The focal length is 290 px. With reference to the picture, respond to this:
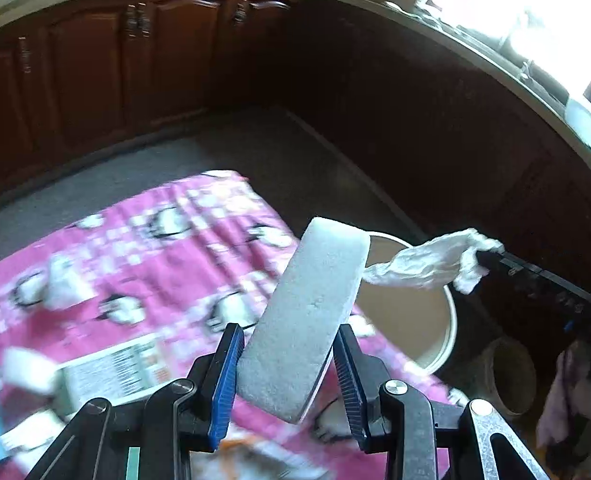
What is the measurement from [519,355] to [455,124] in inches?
33.37

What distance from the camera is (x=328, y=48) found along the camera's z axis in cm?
116.1

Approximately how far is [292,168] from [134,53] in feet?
2.838

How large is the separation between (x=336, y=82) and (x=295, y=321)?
1374 millimetres

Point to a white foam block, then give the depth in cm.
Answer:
[305, 319], 11.5 cm

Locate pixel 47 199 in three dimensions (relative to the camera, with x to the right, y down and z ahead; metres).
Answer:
(-1.019, -0.194, 0.884)

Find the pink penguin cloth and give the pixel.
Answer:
(177, 247)

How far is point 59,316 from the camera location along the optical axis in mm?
223

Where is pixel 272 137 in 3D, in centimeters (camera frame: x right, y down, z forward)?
(-11.4, -53.2, 144.9)

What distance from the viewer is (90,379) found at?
0.588 feet

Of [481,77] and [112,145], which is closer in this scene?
[481,77]

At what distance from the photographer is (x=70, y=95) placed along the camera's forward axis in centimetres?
74.9

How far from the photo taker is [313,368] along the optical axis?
100 mm

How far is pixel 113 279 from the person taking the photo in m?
0.267

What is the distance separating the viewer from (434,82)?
88.5 centimetres

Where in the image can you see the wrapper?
[430, 262]

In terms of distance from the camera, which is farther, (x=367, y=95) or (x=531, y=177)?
(x=367, y=95)

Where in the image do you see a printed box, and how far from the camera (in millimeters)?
[117, 373], 191 millimeters

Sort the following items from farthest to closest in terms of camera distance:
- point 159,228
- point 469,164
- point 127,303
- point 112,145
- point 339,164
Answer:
point 339,164 > point 112,145 > point 469,164 > point 159,228 > point 127,303

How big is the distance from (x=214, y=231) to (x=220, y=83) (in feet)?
3.786

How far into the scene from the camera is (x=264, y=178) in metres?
1.242

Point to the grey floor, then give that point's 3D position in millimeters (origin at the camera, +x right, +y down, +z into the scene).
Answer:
(273, 151), at (-104, -431, 1378)
